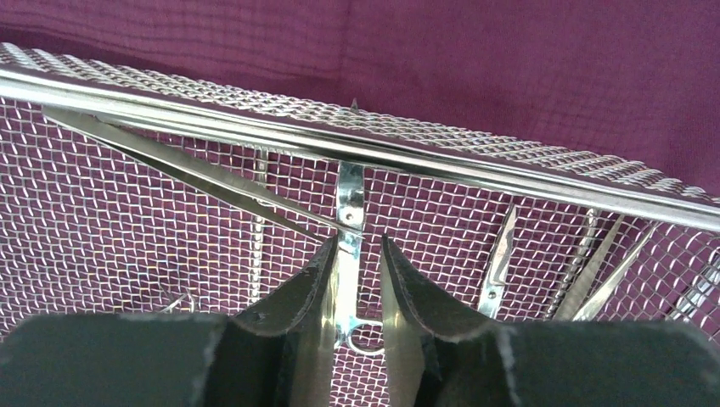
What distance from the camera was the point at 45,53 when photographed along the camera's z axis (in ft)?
0.404

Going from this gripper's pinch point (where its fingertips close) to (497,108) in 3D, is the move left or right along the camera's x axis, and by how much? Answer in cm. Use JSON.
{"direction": "right", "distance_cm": 5.5}

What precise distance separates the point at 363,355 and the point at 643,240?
0.487 ft

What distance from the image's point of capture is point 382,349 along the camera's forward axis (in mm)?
197

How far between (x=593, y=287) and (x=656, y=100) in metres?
0.087

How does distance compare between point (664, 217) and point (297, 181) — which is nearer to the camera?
point (664, 217)

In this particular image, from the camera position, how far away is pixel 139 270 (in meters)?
0.185

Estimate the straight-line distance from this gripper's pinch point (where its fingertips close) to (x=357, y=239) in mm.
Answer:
7

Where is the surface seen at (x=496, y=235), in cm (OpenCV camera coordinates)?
(6.1, 1.5, 16.8)

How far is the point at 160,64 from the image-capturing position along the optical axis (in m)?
0.143

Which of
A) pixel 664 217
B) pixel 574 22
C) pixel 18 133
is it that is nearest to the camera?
pixel 664 217

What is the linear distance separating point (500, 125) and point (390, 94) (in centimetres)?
4.7

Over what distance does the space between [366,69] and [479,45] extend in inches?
1.70

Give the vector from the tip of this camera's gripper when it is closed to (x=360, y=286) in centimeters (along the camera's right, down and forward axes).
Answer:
(0.0, 2.4, 3.3)

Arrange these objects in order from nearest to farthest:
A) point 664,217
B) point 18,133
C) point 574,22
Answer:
point 664,217 → point 574,22 → point 18,133

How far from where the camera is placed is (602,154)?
0.501ft

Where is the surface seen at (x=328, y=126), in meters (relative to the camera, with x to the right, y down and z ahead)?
(-0.008, -0.018, 0.086)

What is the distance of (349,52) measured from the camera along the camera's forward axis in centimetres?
13.9

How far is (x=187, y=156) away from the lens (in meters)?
0.149

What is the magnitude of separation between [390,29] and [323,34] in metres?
0.025

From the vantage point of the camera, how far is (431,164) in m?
0.086

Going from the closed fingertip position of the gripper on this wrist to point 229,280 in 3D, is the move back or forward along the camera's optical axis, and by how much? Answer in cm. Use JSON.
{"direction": "forward", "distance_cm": 3.5}

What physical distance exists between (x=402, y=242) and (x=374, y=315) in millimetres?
45

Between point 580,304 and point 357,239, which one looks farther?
point 580,304

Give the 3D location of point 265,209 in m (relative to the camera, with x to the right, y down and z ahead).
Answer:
(-0.044, 0.002, 0.164)

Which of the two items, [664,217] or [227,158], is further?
[227,158]

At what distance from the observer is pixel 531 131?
0.150m
